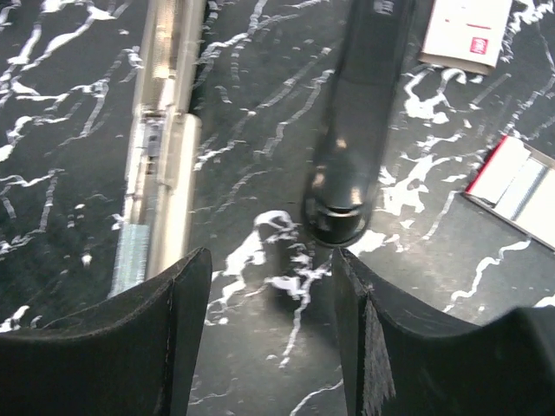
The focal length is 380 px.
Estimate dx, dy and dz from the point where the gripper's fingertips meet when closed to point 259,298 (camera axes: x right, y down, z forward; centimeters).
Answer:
(-0.7, 3.5, 7.3)

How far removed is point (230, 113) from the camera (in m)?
0.236

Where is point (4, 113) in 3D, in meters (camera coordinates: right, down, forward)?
(-0.188, -0.066, 0.264)

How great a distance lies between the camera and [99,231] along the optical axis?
24.4 cm

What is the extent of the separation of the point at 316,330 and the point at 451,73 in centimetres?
16.9

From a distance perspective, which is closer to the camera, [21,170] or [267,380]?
[267,380]

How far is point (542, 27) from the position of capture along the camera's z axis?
209mm

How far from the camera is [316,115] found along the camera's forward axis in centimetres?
22.6

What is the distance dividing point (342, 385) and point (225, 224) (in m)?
0.116

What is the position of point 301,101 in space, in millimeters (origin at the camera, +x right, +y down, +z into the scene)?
(15, -64, 229)

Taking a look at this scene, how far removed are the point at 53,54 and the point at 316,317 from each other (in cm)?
24.8

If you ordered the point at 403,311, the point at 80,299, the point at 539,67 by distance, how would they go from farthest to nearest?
the point at 80,299 → the point at 539,67 → the point at 403,311

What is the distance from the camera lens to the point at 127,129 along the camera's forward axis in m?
0.247

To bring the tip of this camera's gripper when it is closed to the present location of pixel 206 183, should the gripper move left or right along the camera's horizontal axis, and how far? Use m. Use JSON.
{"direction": "left", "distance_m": 0.041}

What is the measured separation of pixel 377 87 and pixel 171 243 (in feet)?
0.467

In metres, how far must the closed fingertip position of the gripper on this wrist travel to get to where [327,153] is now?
0.048

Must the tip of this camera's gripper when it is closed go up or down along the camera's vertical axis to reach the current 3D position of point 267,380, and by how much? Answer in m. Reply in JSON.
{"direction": "down", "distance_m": 0.081}

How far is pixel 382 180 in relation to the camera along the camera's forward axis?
0.217 meters

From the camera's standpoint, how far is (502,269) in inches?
7.93

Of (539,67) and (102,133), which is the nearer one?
(539,67)

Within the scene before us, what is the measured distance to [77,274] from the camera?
0.244 metres

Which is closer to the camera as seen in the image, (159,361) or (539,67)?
(159,361)

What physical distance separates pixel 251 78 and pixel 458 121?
0.126m

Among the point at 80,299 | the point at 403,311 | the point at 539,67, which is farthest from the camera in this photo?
the point at 80,299

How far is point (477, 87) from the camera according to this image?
21.2 centimetres

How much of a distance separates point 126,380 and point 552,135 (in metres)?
0.236

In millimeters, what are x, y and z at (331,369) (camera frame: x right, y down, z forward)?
(31, 92, 212)
